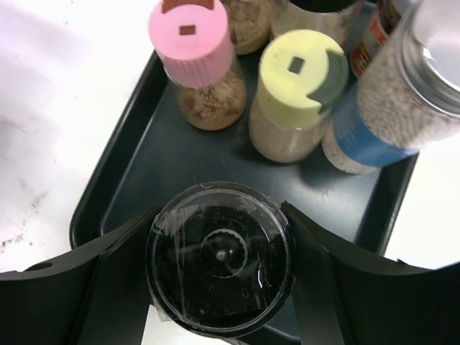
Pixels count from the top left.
[request] For alignment with the blue label at (358, 143), would you move the gripper left or right?
[reply] Right
[request] Does the TCP fall short of the blue label at (358, 143) after 12cm along its heading?
[reply] No
[request] Distance of the small pink-lidded jar at (189, 34) from the lens? Measure in centimetres.
[reply] 15.9cm
[request] Left or right of the claw is the small pink-lidded jar at (189, 34)?
[reply] Left
